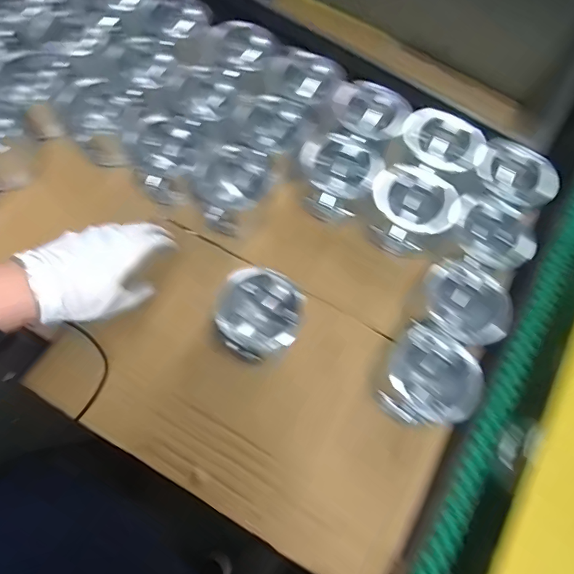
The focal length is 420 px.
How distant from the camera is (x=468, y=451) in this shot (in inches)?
21.91

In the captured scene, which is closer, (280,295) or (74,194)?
(280,295)

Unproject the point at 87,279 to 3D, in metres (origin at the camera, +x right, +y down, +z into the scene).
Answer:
(-0.181, -0.007, 0.382)

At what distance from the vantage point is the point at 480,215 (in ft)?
2.139

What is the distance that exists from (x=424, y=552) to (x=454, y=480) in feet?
0.302

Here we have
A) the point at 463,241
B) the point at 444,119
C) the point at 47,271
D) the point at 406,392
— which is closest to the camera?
the point at 47,271

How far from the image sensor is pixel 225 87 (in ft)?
2.372

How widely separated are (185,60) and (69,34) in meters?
0.223

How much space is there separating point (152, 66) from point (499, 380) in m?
0.762

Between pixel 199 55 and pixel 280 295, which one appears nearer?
pixel 280 295

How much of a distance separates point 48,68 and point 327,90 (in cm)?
47.9

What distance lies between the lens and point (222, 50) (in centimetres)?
75.9

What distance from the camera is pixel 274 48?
2.575ft

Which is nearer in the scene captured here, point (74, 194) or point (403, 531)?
point (403, 531)

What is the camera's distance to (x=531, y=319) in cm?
61.9

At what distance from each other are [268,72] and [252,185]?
0.206 m

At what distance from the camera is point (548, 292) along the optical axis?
0.634 meters

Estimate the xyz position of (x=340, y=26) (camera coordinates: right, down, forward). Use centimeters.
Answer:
(18.8, -91.2, 147.8)

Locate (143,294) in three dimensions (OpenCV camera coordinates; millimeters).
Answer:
(-151, 8, 443)

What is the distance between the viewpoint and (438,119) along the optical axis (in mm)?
702

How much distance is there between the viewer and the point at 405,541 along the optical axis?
0.554m

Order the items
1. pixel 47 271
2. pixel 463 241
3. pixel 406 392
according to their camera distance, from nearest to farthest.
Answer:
1. pixel 47 271
2. pixel 406 392
3. pixel 463 241

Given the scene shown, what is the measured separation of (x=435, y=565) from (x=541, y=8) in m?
1.718
